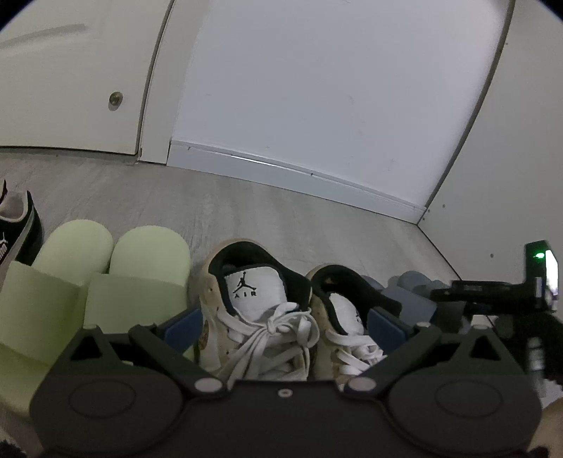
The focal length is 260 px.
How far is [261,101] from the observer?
1.503 feet

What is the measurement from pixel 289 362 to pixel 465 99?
770mm

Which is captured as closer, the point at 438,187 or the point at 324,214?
the point at 324,214

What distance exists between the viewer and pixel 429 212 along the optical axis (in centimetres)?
72.5

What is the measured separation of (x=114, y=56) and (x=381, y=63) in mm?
541

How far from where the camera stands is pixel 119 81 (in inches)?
13.86

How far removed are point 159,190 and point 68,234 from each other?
21.4cm

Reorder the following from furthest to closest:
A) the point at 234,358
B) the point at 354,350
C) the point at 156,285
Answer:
the point at 156,285
the point at 354,350
the point at 234,358

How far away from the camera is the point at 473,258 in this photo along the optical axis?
0.560 meters

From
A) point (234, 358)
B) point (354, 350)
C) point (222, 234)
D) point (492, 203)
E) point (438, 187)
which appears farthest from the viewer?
point (438, 187)

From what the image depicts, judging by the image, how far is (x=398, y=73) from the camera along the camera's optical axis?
1.488ft

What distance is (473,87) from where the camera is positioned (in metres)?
0.482

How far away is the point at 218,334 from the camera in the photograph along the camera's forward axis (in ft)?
0.595

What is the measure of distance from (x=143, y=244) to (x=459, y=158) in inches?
31.88

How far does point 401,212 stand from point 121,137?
755mm

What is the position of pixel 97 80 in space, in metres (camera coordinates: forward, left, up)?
(0.334, 0.359, 0.320)

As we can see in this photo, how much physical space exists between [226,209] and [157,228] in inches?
6.82

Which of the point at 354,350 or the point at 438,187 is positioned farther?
the point at 438,187

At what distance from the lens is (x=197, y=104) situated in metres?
0.435

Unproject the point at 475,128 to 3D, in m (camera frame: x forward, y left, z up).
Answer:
(0.556, -0.563, 0.342)

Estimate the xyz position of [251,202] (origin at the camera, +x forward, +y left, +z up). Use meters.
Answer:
(0.505, 0.062, 0.085)

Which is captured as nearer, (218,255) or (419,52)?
(218,255)

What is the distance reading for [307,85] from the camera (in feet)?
1.481
